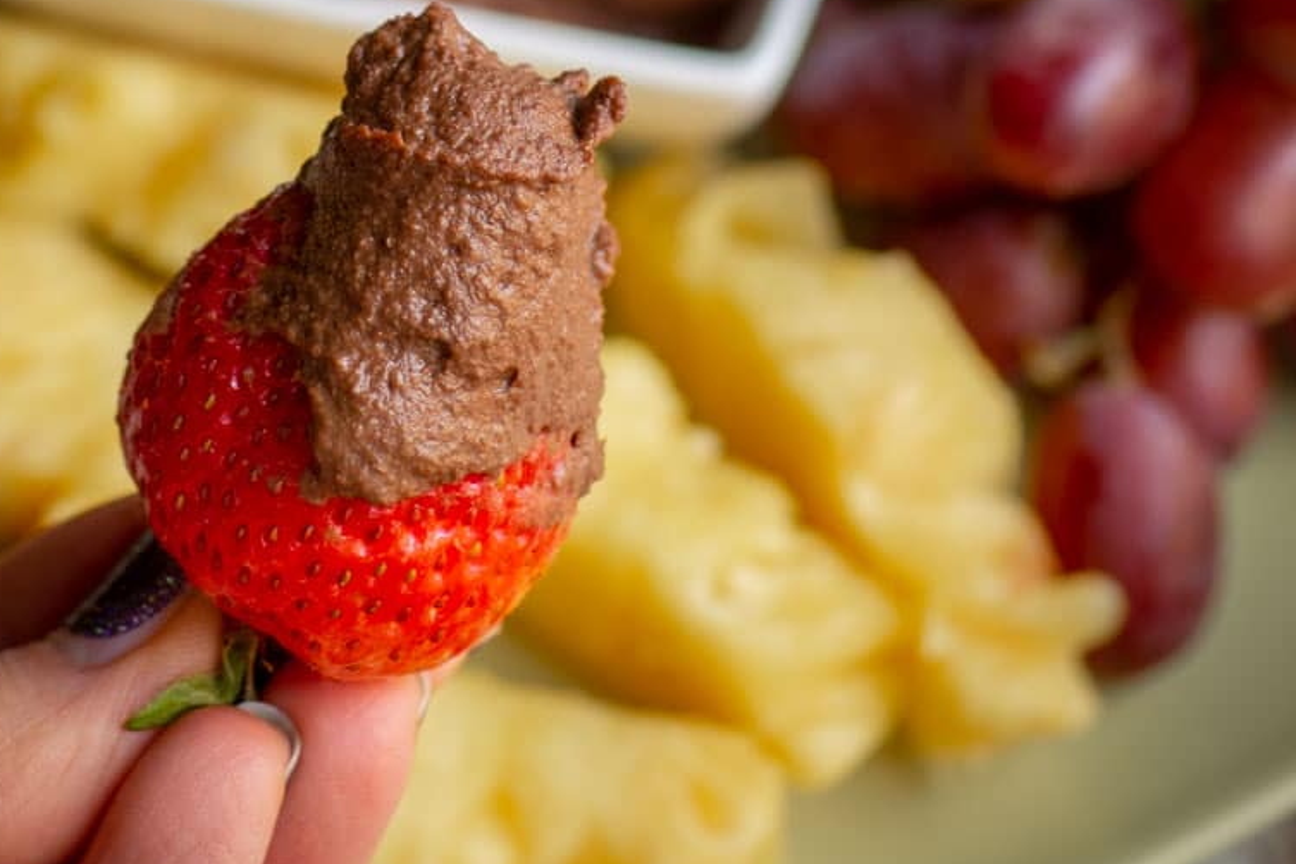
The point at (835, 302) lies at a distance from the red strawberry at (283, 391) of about 10 cm.
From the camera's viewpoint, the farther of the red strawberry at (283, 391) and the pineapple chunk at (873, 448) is the pineapple chunk.
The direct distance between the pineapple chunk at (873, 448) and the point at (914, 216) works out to 4 cm.
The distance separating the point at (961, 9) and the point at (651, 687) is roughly 7 cm.
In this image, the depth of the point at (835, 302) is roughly 32 cm.
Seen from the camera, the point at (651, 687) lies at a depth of 31 cm.
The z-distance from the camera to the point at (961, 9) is 34 cm.
